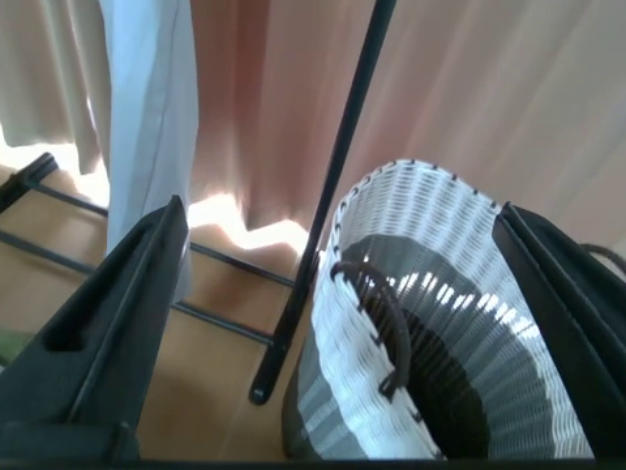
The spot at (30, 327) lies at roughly 82.3 cm from the camera.
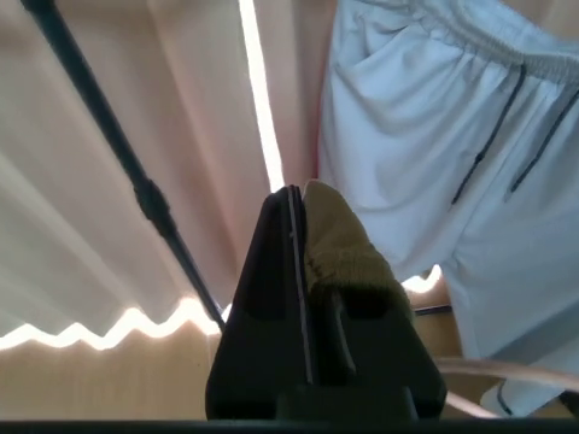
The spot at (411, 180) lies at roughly 56.0 cm from the camera.
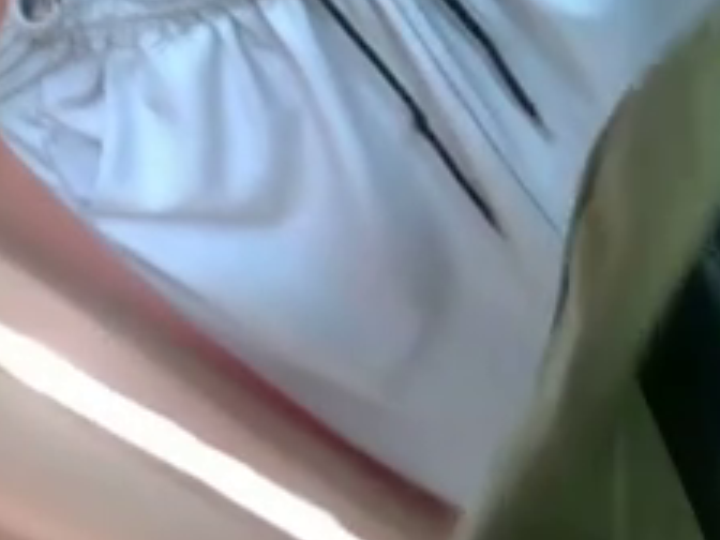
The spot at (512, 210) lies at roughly 60.9 cm from the camera.
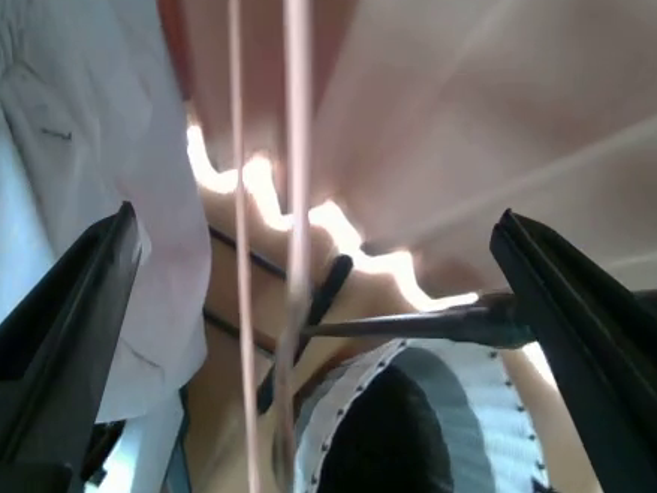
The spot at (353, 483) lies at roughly 94.5 cm from the camera.
